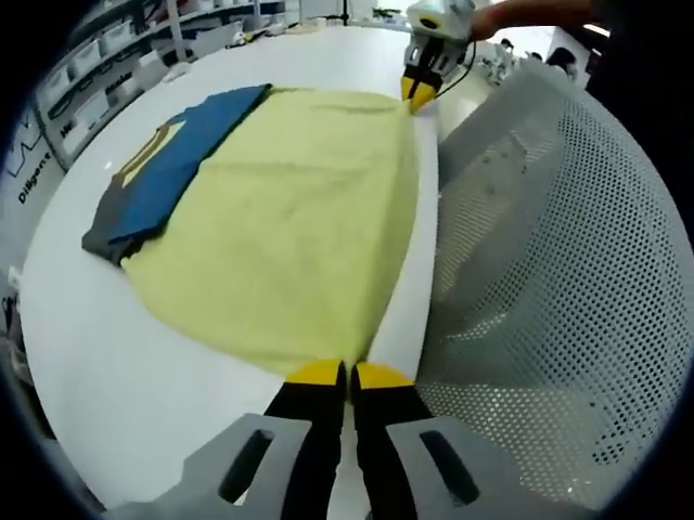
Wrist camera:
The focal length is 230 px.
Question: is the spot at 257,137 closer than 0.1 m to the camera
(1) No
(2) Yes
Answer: 1

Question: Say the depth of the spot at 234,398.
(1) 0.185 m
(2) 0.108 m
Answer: 2

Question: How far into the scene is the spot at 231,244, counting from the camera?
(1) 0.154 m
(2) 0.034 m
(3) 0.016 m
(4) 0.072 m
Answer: 1

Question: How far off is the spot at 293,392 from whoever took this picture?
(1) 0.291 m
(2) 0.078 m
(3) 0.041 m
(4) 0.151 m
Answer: 2

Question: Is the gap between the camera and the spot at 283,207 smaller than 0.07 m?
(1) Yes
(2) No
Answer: 2

